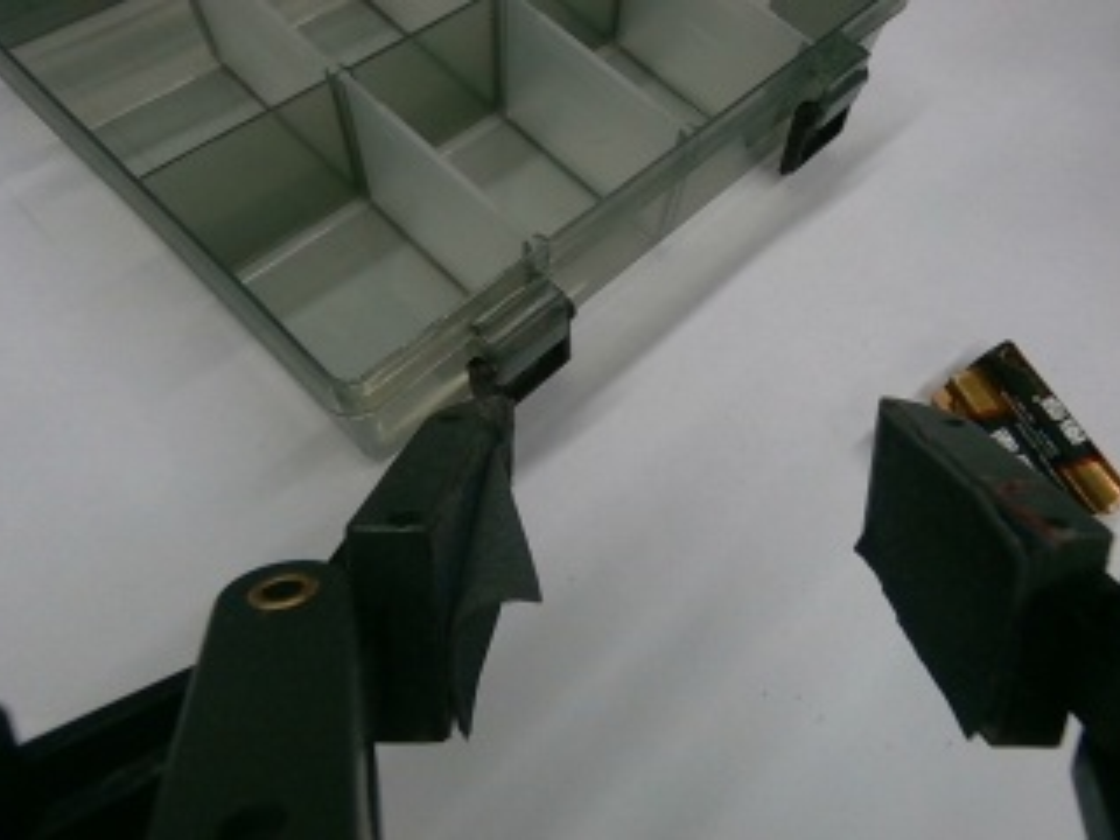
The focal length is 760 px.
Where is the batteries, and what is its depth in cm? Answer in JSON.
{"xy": [1034, 428], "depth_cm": 19.2}
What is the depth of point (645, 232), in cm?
19.2
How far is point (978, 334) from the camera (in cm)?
21.6
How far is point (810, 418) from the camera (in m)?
0.196
